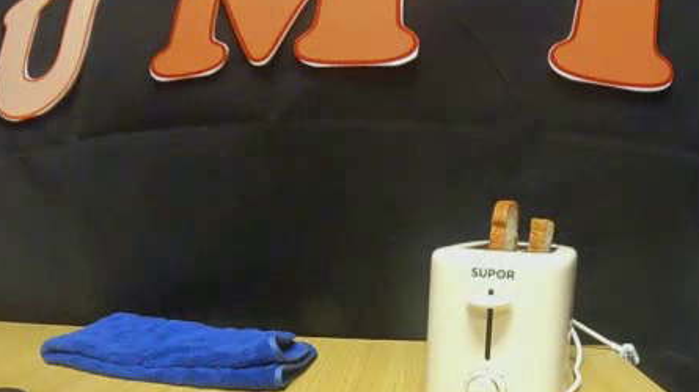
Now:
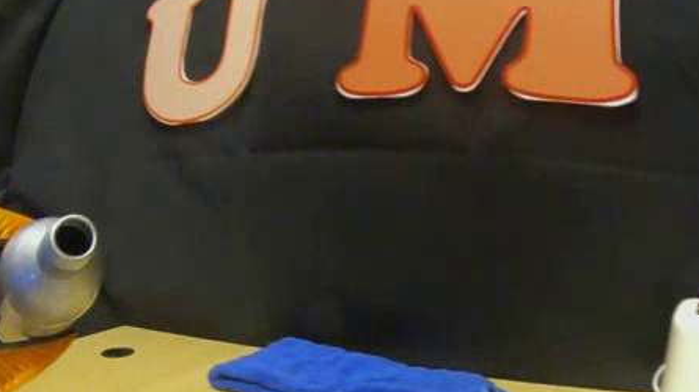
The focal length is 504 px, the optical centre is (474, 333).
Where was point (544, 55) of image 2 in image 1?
[331, 25]
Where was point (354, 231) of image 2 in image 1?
[165, 205]
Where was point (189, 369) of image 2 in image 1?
[28, 350]
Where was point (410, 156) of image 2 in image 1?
[212, 129]
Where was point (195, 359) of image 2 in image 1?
[35, 341]
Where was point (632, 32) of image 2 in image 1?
out of view
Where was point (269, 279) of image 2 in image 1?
[97, 259]
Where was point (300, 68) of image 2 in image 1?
[124, 57]
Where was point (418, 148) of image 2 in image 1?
[223, 121]
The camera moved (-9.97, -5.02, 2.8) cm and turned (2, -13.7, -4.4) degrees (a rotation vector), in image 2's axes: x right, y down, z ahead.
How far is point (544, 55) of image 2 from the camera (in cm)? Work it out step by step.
Match in image 1: (331, 25)
Lens distortion: too large to triangulate
Estimated depth ~ 50.9 cm
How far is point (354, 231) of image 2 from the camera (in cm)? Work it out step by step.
Match in image 1: (165, 205)
Lens distortion: too large to triangulate
Estimated depth ~ 64.2 cm
